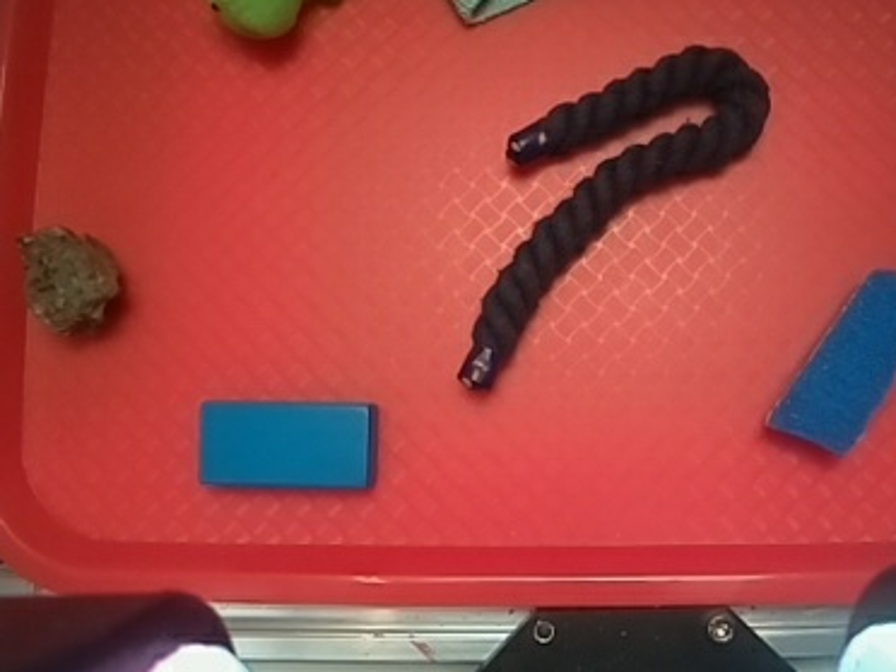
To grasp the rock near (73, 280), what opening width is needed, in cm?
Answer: Approx. 3.3 cm.
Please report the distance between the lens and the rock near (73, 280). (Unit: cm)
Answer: Approx. 28.8 cm.
